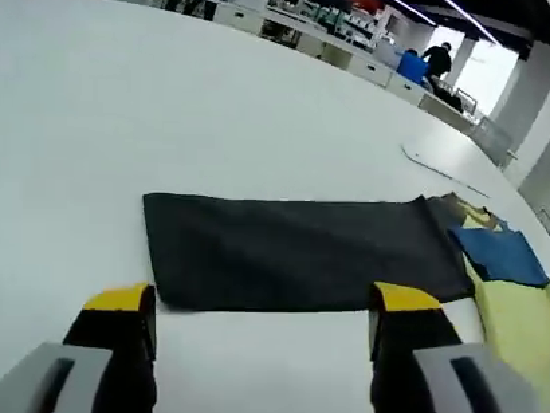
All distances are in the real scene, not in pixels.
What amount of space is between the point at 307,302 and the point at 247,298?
41 mm

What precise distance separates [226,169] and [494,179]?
89.9 cm

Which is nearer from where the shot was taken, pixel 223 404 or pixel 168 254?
pixel 223 404

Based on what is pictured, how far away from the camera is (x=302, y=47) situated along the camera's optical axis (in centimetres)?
417.7

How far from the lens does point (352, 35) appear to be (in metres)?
4.779

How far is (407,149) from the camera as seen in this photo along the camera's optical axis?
0.503m

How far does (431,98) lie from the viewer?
2.336 meters

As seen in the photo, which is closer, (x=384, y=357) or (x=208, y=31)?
(x=384, y=357)

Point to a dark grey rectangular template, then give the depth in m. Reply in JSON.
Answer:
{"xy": [299, 252], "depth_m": 0.211}

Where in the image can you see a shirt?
(521, 303)

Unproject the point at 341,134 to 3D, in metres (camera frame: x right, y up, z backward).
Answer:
(0.103, 0.108, -0.418)

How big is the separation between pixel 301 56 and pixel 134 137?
751mm

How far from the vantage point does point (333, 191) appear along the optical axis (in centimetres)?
29.0

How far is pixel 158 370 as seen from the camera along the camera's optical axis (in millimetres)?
115

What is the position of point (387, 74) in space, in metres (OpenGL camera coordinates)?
(0.979, 1.093, -2.092)

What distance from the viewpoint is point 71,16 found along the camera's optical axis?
44.3 cm

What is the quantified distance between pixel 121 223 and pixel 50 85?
0.231 metres

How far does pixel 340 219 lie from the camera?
10.19 inches
